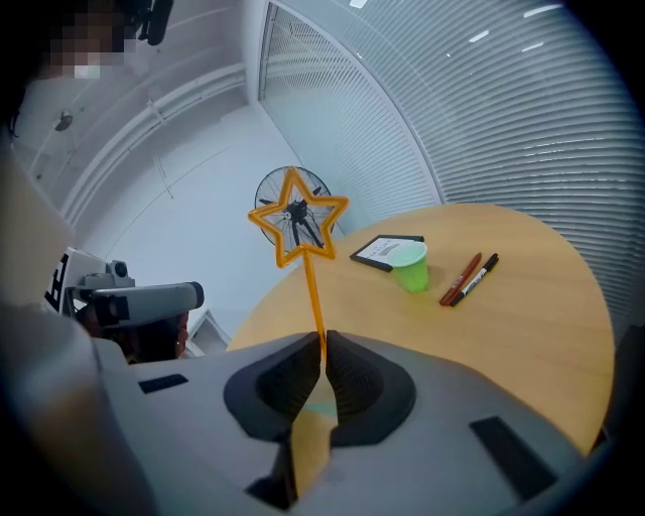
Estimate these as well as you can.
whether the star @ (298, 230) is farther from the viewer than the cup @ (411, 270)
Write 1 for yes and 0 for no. 1
